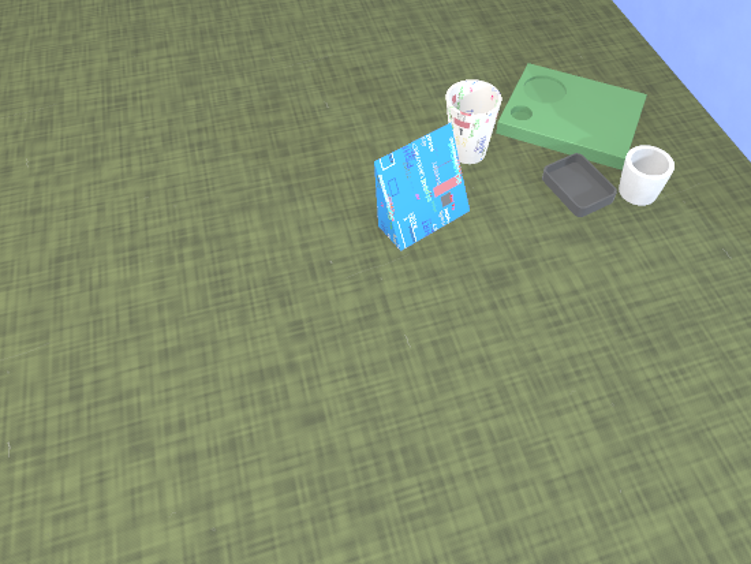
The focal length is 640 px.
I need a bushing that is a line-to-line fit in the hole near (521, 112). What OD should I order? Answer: 2.4 centimeters
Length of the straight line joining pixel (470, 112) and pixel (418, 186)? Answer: 12.7 centimeters
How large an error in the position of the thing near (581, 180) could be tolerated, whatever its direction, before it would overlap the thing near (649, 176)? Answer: 0.8 centimeters
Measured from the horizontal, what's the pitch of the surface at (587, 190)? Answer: 0 deg
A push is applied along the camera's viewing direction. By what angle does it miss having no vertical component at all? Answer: 56 deg
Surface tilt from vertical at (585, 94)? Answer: 90 deg
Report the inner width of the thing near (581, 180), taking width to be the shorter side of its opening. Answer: 4.5 centimeters
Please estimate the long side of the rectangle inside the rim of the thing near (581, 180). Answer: 6.1 centimeters
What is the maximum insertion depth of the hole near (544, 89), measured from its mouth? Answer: 0.4 centimeters
